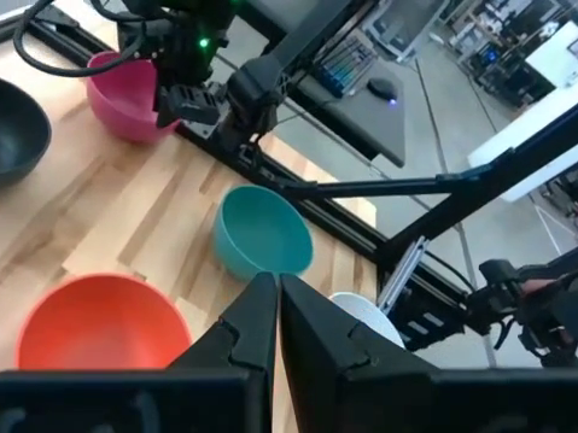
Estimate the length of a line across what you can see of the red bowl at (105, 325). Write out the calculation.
Physical span: about 13.8 cm
Edge pixels: (27, 322), (185, 322)
Span in pixels = 185 - 27 = 158 px
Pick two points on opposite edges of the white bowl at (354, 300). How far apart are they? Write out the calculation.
Physical span: about 10.3 cm
Edge pixels: (338, 293), (398, 333)
Span in pixels = sqrt((398 - 338)^2 + (333 - 293)^2) = 72 px
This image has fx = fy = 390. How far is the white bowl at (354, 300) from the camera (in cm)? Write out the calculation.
Distance = focal length * physical span / span in pixels = 390 * 10.3 / 72 = 55.8 cm
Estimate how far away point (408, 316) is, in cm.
78.7
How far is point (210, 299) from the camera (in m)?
0.501
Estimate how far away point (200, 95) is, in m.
0.431
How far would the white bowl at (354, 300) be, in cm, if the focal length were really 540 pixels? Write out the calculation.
Distance = focal length * physical span / span in pixels = 540 * 10.3 / 72 = 77.2 cm
